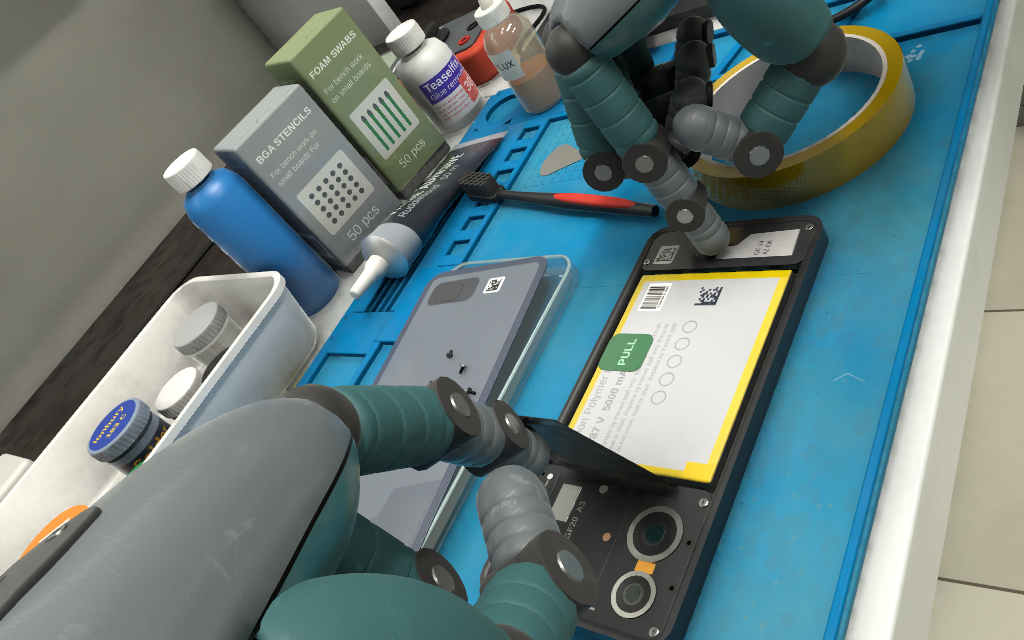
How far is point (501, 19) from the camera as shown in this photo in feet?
1.475

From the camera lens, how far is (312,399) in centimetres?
14.0

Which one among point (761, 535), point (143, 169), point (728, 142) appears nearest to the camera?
point (761, 535)

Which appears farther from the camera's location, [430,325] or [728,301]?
[430,325]

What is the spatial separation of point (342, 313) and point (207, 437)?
35.4 centimetres

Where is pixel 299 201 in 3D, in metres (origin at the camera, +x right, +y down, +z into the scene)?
(-0.120, -0.067, 0.464)

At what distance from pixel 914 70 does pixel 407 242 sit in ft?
0.808

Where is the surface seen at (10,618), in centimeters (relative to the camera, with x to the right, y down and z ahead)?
(-5.1, 3.0, 8.4)

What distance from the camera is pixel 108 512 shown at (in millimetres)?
103

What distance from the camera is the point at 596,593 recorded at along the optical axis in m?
0.159

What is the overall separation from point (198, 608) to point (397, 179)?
44.3cm

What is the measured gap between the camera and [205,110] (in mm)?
801

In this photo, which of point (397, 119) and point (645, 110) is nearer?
point (645, 110)

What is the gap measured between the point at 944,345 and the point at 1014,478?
0.857m

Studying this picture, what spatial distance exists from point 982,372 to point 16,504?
106.5 cm

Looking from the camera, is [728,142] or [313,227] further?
[313,227]

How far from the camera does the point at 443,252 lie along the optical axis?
1.433ft

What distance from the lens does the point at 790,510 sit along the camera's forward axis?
0.762ft

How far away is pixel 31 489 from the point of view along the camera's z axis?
0.453 meters

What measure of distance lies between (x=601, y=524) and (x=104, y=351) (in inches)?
20.83

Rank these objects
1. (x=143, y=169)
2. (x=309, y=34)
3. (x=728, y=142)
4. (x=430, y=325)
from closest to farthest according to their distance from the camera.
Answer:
(x=728, y=142) → (x=430, y=325) → (x=309, y=34) → (x=143, y=169)

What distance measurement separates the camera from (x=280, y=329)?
1.426ft

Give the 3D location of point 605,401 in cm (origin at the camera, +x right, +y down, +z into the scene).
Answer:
(3.3, 2.9, 29.0)
